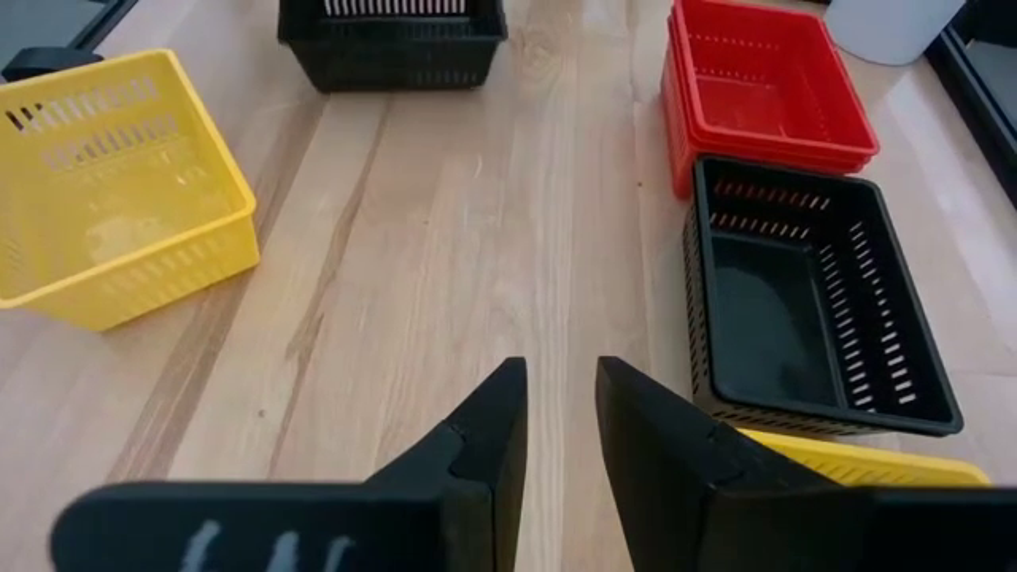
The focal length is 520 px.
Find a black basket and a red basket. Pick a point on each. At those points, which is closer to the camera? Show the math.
Black basket: at (369, 45), depth ~ 34.7 cm
Red basket: at (765, 105), depth ~ 41.4 cm
Compare the depths: 34.7 < 41.4
Closer to the camera: black basket
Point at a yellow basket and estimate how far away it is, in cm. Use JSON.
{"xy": [129, 199], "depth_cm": 31.1}
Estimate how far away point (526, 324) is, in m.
0.294
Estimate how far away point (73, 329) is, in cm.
26.7
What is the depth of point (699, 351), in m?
0.263
